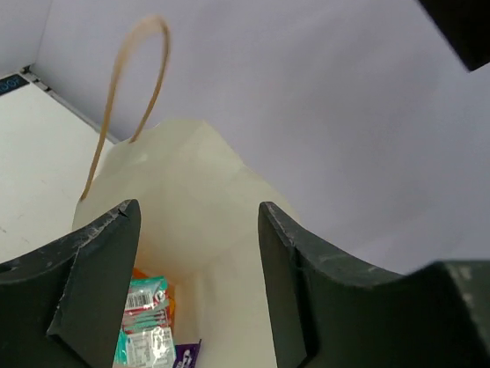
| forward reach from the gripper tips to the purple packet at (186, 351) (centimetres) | 0.7 |
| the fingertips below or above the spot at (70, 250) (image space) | above |
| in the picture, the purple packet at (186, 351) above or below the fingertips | below |
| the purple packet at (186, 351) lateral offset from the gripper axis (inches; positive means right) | -0.9 |
